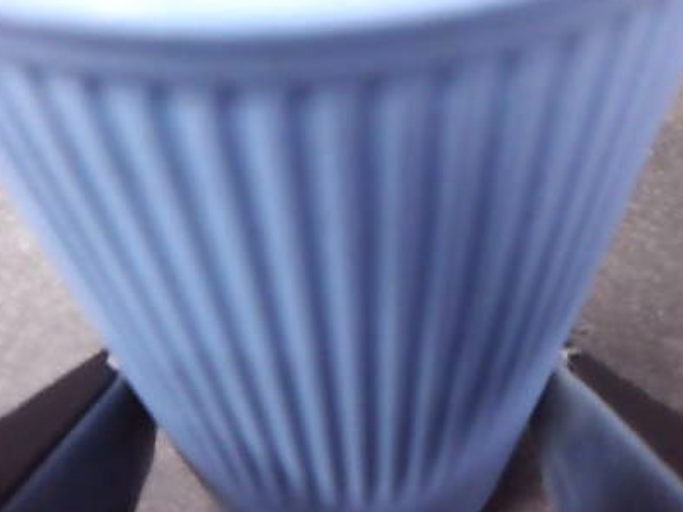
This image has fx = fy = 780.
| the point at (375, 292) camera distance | 6.9 cm |
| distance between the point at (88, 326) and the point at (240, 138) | 13.3 cm |
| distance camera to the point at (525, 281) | 7.4 cm |
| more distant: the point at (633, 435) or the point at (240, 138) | The point at (633, 435) |
